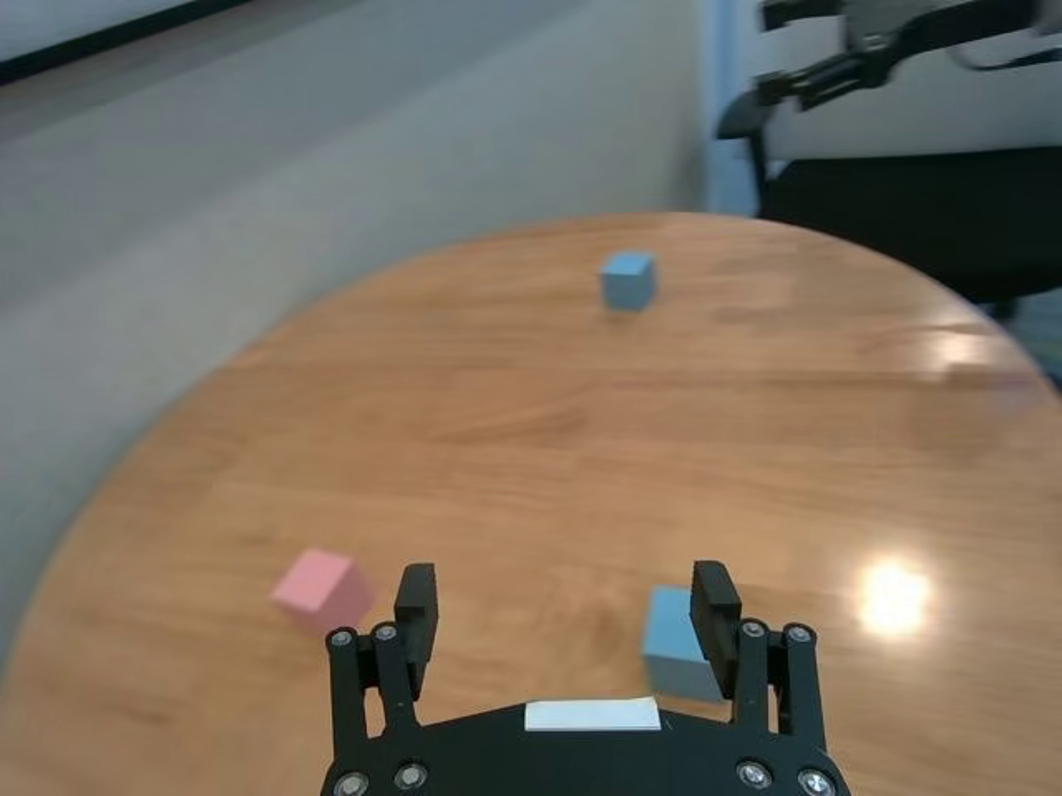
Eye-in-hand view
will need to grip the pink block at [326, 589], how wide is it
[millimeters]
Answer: Maybe 41mm.
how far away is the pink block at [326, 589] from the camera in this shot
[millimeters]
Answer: 300mm.
